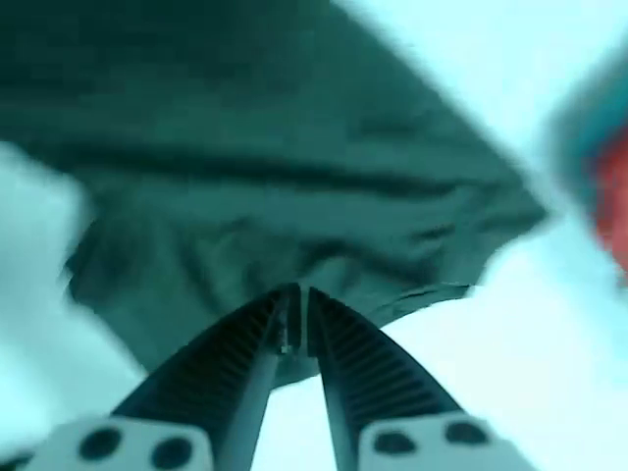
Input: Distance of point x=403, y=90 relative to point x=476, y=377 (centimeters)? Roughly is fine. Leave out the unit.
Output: 16
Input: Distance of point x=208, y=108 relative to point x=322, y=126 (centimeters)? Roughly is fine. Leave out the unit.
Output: 5
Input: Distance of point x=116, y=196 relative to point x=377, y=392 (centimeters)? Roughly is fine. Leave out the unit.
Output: 16
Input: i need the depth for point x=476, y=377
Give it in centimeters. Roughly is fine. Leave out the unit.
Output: 24
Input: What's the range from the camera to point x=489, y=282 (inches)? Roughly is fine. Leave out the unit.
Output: 9
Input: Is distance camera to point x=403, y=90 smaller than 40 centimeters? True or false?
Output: true
